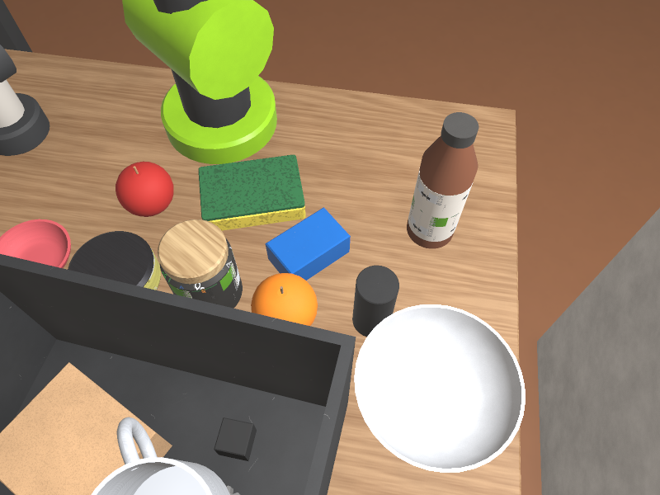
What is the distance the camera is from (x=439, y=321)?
51.3 centimetres

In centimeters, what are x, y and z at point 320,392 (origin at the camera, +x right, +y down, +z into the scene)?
(-0.8, 12.4, 46.2)

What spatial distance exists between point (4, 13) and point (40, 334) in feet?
3.750

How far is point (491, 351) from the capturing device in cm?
49.8

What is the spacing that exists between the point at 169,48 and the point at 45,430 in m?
0.357

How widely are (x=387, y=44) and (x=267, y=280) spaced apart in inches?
61.50

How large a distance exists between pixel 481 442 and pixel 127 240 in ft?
1.279

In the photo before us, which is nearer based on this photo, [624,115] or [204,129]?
[204,129]

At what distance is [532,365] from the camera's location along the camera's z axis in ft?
4.214

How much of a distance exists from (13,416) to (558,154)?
5.074ft

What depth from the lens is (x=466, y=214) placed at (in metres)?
0.613

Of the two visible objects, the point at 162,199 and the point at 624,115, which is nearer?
the point at 162,199

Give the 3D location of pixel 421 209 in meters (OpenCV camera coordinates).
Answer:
(0.091, -0.038, 0.542)

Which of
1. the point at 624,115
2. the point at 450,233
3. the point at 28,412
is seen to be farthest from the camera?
the point at 624,115

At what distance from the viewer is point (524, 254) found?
56.71 inches

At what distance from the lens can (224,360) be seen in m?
0.452

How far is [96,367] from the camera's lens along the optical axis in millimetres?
517

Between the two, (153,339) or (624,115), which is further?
(624,115)

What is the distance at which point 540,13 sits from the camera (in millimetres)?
1954

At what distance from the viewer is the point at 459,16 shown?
6.384 feet

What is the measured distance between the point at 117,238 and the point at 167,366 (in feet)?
0.468

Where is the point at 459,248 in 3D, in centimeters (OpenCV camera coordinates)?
(14.1, 0.1, 59.0)

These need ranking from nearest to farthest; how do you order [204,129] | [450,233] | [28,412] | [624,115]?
[28,412] < [450,233] < [204,129] < [624,115]
